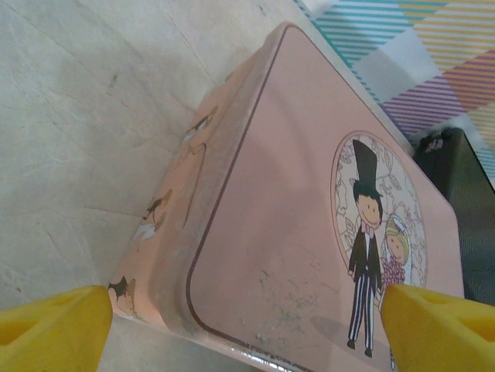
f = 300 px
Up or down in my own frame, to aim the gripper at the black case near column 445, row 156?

It's down in the gripper's frame.

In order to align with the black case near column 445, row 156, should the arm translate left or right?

It's right for the black case near column 445, row 156.

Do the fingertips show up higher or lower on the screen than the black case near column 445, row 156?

The fingertips are lower in the image.

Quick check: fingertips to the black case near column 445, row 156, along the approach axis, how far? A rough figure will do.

Approx. 32 centimetres.

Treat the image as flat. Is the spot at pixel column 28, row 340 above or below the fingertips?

The spot at pixel column 28, row 340 appears below the fingertips in the image.

